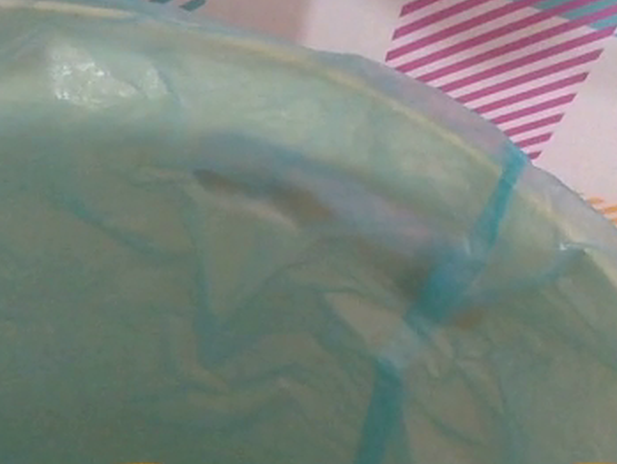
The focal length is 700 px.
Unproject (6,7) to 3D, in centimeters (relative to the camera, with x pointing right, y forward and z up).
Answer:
(-6.4, 15.1, 4.7)

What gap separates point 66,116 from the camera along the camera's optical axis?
16.2cm

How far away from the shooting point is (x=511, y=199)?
145mm

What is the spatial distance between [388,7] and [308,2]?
36 mm

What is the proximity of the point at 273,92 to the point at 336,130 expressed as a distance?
0.055ft

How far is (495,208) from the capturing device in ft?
0.483

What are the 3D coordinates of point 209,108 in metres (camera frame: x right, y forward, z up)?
(-0.022, 0.159, 0.028)

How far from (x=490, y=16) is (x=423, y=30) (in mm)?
30

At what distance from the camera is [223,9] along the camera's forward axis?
1.074ft

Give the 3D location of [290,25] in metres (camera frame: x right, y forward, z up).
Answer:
(-0.008, 0.323, 0.095)

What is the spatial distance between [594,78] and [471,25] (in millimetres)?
61

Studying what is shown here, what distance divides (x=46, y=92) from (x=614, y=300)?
130 millimetres

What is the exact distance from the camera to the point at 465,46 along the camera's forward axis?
307 millimetres

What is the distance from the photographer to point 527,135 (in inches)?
13.07

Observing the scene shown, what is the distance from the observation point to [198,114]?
0.160 metres

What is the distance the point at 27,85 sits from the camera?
158 millimetres

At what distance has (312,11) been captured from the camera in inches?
12.41
